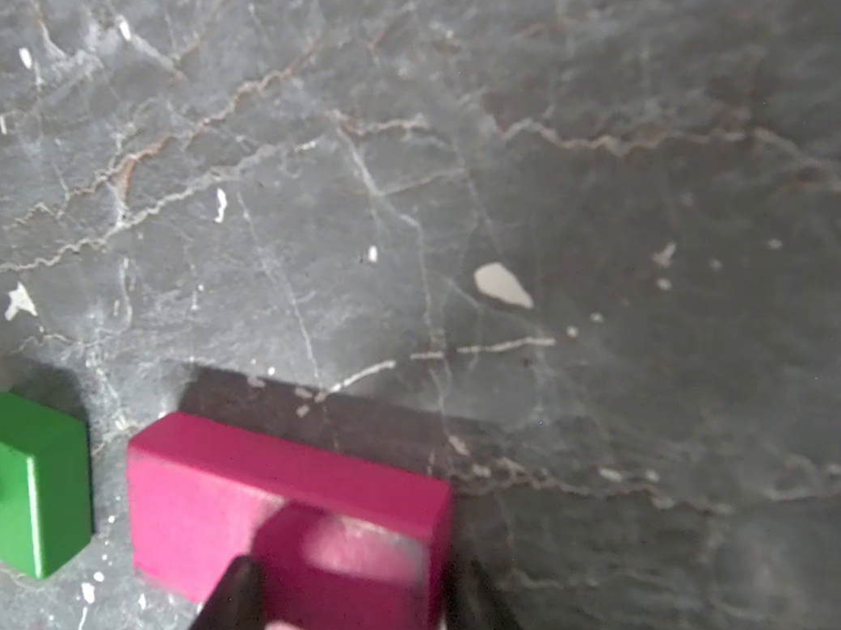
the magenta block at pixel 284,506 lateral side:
Left
